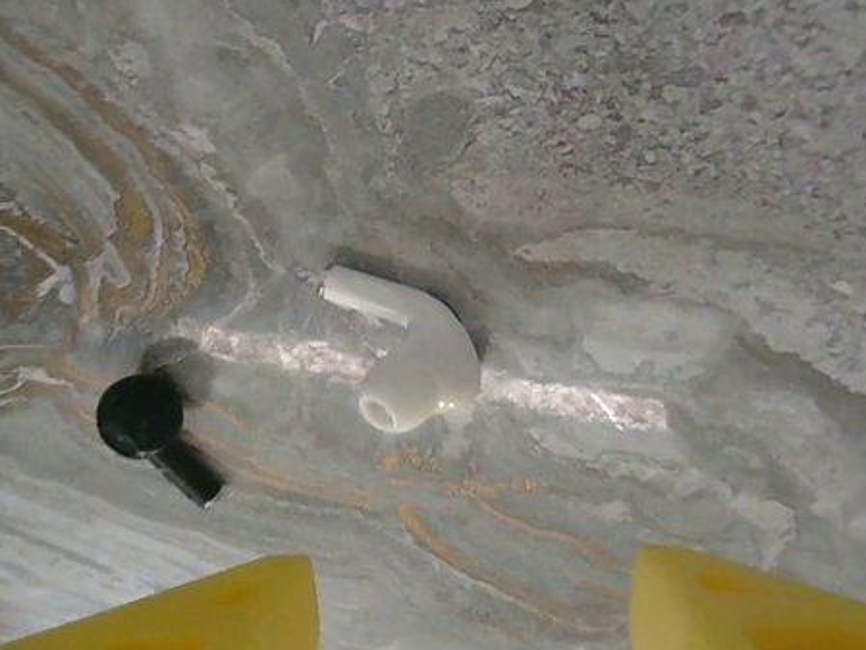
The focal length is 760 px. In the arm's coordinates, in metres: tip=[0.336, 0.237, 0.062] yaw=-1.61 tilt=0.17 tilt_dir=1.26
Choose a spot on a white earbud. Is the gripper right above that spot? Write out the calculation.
White earbud: at (407, 348)
Where the gripper would land: (512, 396)
Offset right in the image ~ -0.017 m
Offset up in the image ~ 0.014 m
Image right, in the arm's axes = (cos(yaw), sin(yaw)) = (cos(-1.61), sin(-1.61)) = (-0.039, -0.999)
Image up, in the arm's axes = (-sin(yaw), cos(yaw)) = (0.999, -0.039)
Move = offset right * image right + offset up * image up = -0.017 * (-0.039, -0.999) + 0.014 * (0.999, -0.039) = (0.015, 0.016) m
New position = tip + move = (0.336, 0.237) + (0.015, 0.016) = (0.351, 0.253) m
Distance to move = sqrt(0.015**2 + 0.016**2) = 0.022 m
Lined up (within 0.02 m)? 0.022 >= 0.02, so no
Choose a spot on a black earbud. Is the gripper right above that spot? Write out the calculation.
Black earbud: at (157, 427)
Where the gripper would land: (512, 396)
Offset right in the image ~ -0.066 m
Offset up in the image ~ -0.006 m
Image right, in the arm's axes = (cos(yaw), sin(yaw)) = (cos(-1.61), sin(-1.61)) = (-0.039, -0.999)
Image up, in the arm's axes = (-sin(yaw), cos(yaw)) = (0.999, -0.039)
Move = offset right * image right + offset up * image up = -0.066 * (-0.039, -0.999) + (-0.006) * (0.999, -0.039) = (-0.003, 0.066) m
New position = tip + move = (0.336, 0.237) + (-0.003, 0.066) = (0.333, 0.303) m
Distance to move = sqrt((-0.003)**2 + 0.066**2) = 0.066 m
Lined up (within 0.02 m)? 0.066 >= 0.02, so no
